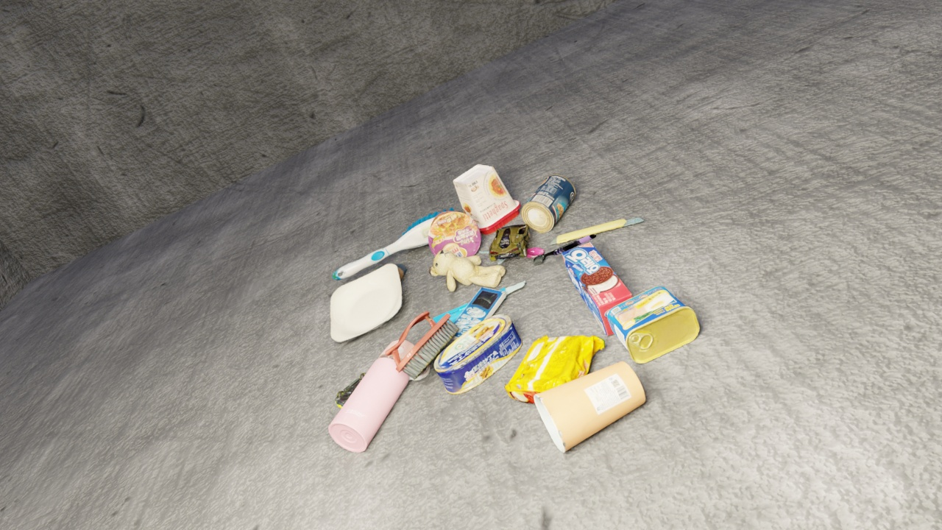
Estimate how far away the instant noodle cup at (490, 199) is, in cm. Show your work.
Opposite edges: (465, 171), (504, 225)
Real size parallel to the image plane ≈ 14.7 cm
Size in pixels = √((504 - 465)² + (225 - 171)²) = 67 px
Focal length ≈ 680 px
Distance = focal length · real size / size in pixels = 680 · 14.7 / 67 = 149.2 cm
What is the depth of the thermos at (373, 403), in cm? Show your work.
Opposite edges: (394, 359), (337, 444)
Real size parallel to the image plane ≈ 16.2 cm
Size in pixels = √((394 - 337)² + (444 - 359)²) = 102 px
Distance = focal length · real size / size in pixels = 680 · 16.2 / 102 = 108.0 cm
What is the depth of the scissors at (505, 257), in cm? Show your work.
Opposite edges: (479, 255), (543, 248)
Real size parallel to the image plane ≈ 12.5 cm
Size in pixels = √((543 - 479)² + (255 - 248)²) = 64 px
Distance = focal length · real size / size in pixels = 680 · 12.5 / 64 = 132.8 cm
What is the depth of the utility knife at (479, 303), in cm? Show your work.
Opposite edges: (434, 319), (525, 282)
Real size parallel to the image plane ≈ 17.8 cm
Size in pixels = √((525 - 434)² + (319 - 282)²) = 98 px
Distance = focal length · real size / size in pixels = 680 · 17.8 / 98 = 123.5 cm
